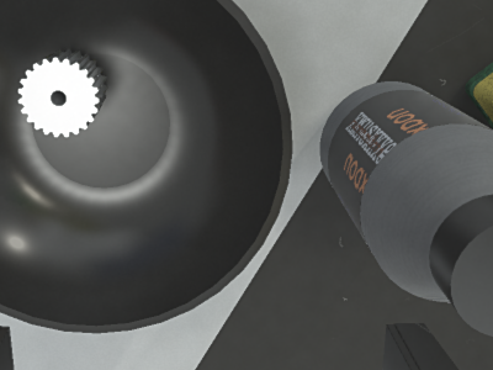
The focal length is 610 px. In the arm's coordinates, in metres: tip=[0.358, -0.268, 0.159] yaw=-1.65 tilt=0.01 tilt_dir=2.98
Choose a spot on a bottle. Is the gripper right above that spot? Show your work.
Bottle: at (454, 210)
Where the gripper would land: (196, 172)
Offset right in the picture ≈ 0.061 m
Offset up in the picture ≈ 0.019 m (measured in the arm's xy plane; from this camera angle, the point appears below the landing spot)
Picture right, in the arm's axes = (cos(yaw), sin(yaw)) = (cos(-1.65), sin(-1.65)) = (-0.079, -0.997)
Picture up, in the arm's axes = (-sin(yaw), cos(yaw)) = (0.997, -0.079)
Move = offset right × picture right + offset up × picture up = 0.061 × (-0.079, -0.997) + 0.019 × (0.997, -0.079) = (0.014, -0.062) m
Goal = tip + move = (0.358, -0.268) + (0.014, -0.062) = (0.372, -0.330) m
Length of the move = √(0.014² + (-0.062)²) = 0.064 m
Lined up (within 0.02 m)? 0.064 ≥ 0.02, so no
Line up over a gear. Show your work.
Gear: at (53, 101)
Where the gripper would land: (196, 172)
Offset right in the picture ≈ -0.047 m
Offset up in the picture ≈ 0.030 m
Picture right, in the arm's axes = (cos(yaw), sin(yaw)) = (cos(-1.65), sin(-1.65)) = (-0.079, -0.997)
Picture up, in the arm's axes = (-sin(yaw), cos(yaw)) = (0.997, -0.079)
Move = offset right × picture right + offset up × picture up = -0.047 × (-0.079, -0.997) + 0.030 × (0.997, -0.079) = (0.034, 0.044) m
Goal = tip + move = (0.358, -0.268) + (0.034, 0.044) = (0.392, -0.224) m
Length of the move = √(0.034² + 0.044²) = 0.056 m
Lined up before the move (within 0.02 m)? 0.056 ≥ 0.02, so no
